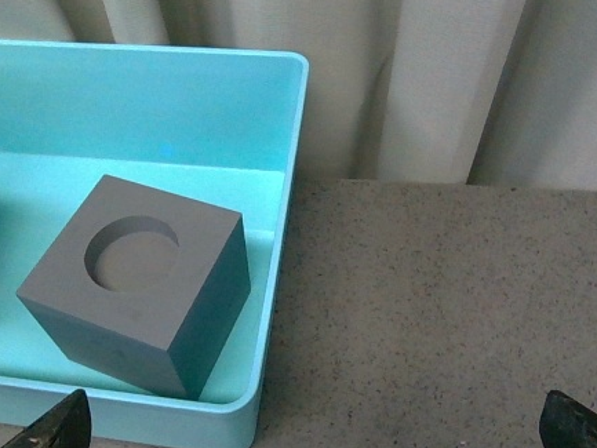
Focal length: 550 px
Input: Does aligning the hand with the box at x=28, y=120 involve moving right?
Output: No
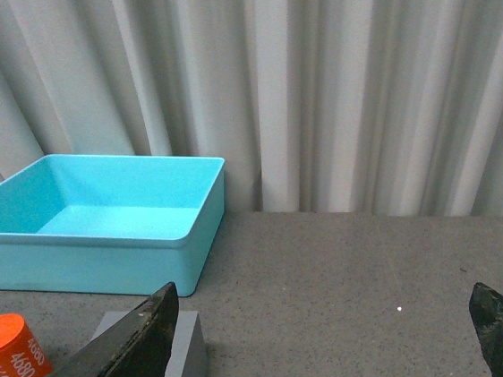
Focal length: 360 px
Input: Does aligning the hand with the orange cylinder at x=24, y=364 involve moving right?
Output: No
